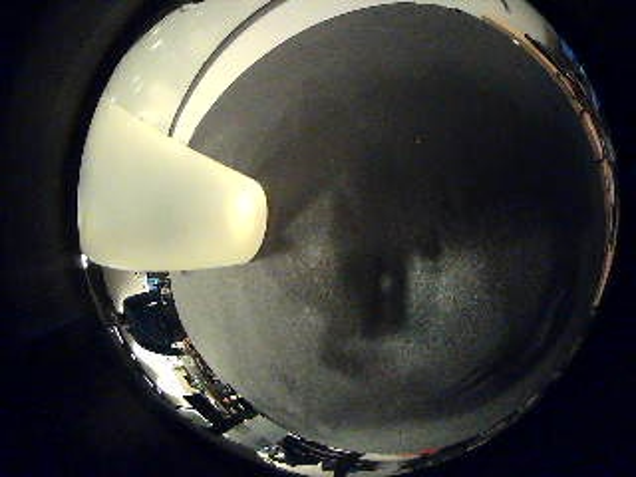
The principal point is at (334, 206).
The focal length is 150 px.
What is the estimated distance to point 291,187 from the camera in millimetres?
115

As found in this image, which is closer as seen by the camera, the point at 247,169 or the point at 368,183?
the point at 368,183

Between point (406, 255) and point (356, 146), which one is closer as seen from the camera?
point (406, 255)

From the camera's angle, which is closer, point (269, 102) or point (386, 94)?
point (386, 94)

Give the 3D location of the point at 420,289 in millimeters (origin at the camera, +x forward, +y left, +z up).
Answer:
(68, -40, -47)

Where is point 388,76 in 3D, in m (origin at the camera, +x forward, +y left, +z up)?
(0.108, -0.039, 0.112)

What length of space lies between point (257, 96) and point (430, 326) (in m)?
0.338

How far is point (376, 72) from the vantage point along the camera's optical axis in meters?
0.114

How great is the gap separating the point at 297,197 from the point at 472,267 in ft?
0.397

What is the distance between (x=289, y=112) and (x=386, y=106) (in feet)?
0.339

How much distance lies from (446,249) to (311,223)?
0.084m

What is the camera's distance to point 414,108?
0.093 metres

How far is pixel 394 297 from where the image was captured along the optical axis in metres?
0.072

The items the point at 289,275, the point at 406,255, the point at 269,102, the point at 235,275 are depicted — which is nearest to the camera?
the point at 406,255

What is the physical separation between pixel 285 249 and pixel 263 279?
0.120ft

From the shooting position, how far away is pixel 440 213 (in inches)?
2.91

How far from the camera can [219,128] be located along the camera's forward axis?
0.234 meters

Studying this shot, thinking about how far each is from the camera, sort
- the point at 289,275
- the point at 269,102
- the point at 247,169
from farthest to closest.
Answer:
the point at 269,102, the point at 247,169, the point at 289,275

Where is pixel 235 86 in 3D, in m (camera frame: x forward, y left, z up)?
(0.311, 0.331, 0.343)

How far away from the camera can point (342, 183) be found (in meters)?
0.099

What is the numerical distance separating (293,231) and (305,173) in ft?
0.146

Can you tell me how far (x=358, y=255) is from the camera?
85mm

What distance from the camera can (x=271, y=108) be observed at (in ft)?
0.525
